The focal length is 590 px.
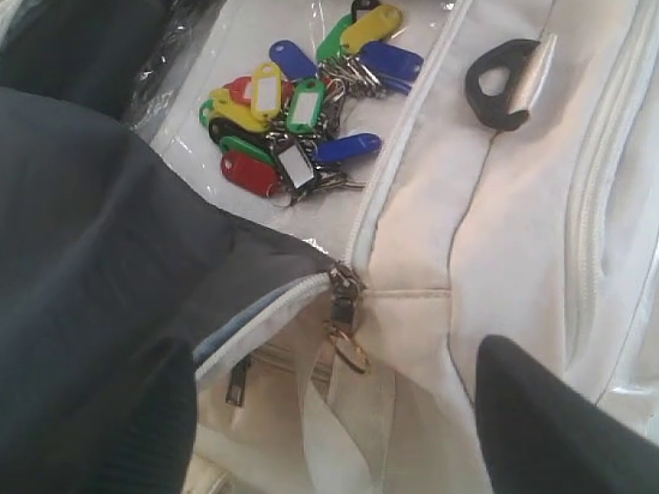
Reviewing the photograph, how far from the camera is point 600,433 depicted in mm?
84

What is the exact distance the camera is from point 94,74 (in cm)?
42.3

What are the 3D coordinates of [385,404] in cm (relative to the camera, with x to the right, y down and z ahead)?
(2.7, 7.7, 29.2)

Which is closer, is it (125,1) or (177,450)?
(177,450)

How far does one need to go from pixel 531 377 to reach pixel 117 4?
1.398 ft

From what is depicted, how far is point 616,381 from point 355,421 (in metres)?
0.16

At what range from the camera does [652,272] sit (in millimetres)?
367

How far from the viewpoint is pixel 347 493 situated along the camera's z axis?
31.0 cm

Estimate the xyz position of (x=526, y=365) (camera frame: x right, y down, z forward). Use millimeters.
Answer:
(34, 20, 104)

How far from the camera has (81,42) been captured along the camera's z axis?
0.41 meters

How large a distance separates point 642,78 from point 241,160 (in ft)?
0.79

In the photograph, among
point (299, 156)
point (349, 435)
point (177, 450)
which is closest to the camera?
point (177, 450)

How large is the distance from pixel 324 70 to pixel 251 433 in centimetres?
25.0

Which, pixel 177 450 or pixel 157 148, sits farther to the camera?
pixel 157 148

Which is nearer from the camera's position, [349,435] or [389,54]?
[349,435]

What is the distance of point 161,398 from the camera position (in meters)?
0.10

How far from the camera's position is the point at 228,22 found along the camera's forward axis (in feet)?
1.52

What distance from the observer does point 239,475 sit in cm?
36.8

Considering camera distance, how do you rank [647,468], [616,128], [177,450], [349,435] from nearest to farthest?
[647,468] < [177,450] < [616,128] < [349,435]

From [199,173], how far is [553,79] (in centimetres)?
24.7

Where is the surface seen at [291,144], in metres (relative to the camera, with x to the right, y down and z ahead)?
(-0.026, -0.068, 0.390)

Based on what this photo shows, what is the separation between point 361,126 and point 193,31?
0.559 feet

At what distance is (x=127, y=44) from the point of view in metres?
0.44
